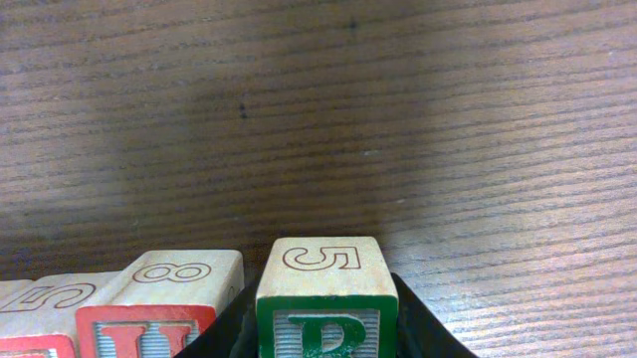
Which is nearer to us in this shot, point (141, 223) or point (135, 300)?
A. point (135, 300) B. point (141, 223)
A
How far does the camera sit from point (154, 107)?
A. 24.2 centimetres B. 14.7 centimetres C. 5.5 centimetres D. 9.0 centimetres
D
Say how far point (141, 223) is from point (39, 262).
A. 3.4 centimetres B. 2.2 centimetres C. 5.2 centimetres D. 1.4 centimetres
A
What is the depth value of point (542, 246)?
A. 21.3 centimetres B. 44.2 centimetres C. 10.3 centimetres
C
Could you estimate how far point (257, 136) is from the camera?
A. 39.5 centimetres B. 19.1 centimetres C. 9.3 centimetres
C
